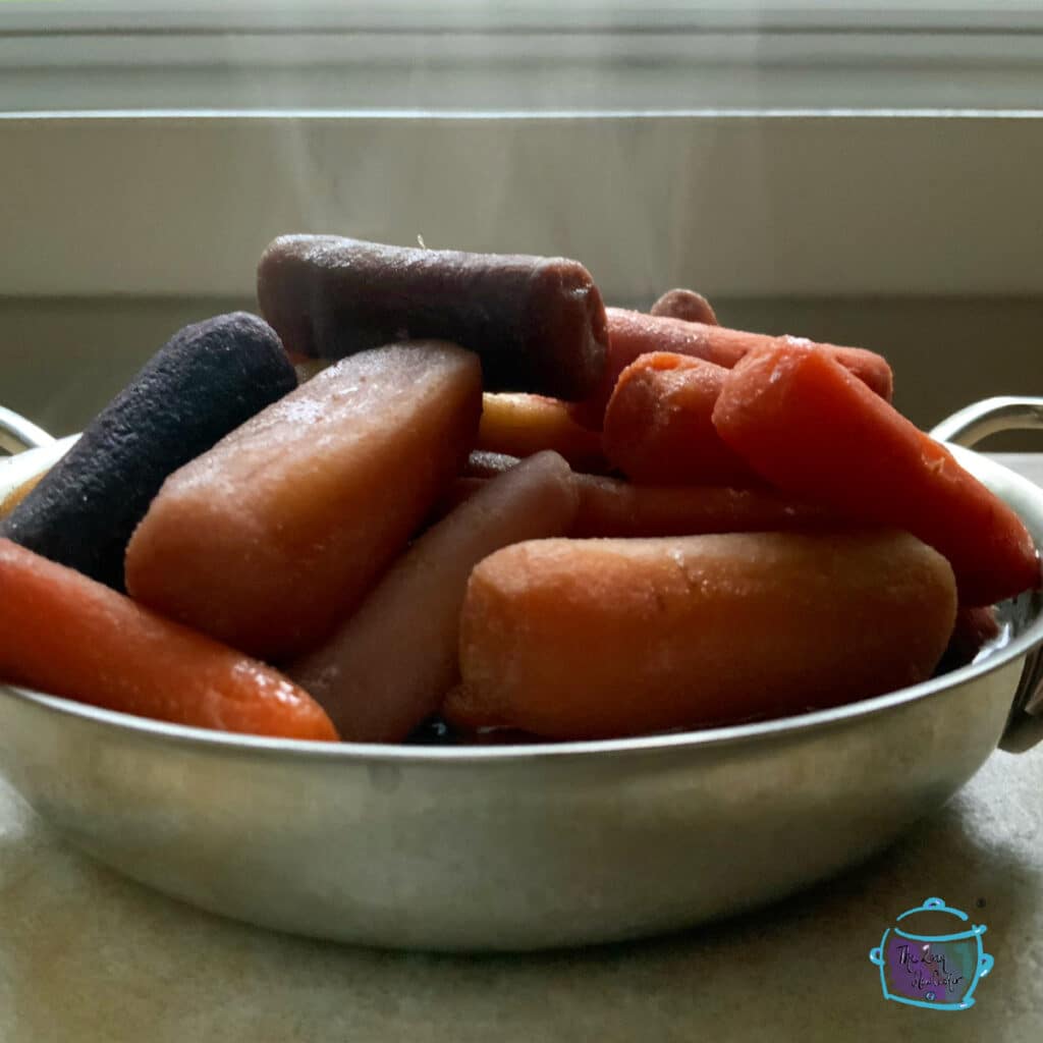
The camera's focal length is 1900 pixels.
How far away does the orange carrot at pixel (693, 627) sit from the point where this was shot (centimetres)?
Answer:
about 23.9 centimetres
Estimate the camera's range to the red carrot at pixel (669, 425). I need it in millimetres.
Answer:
about 274 millimetres
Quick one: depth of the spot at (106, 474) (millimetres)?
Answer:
about 266 millimetres
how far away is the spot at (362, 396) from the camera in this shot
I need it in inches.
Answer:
about 10.4 inches
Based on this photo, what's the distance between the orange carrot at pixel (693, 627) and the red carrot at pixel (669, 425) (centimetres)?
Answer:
about 4.5 centimetres
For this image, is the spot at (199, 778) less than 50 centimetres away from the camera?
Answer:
yep
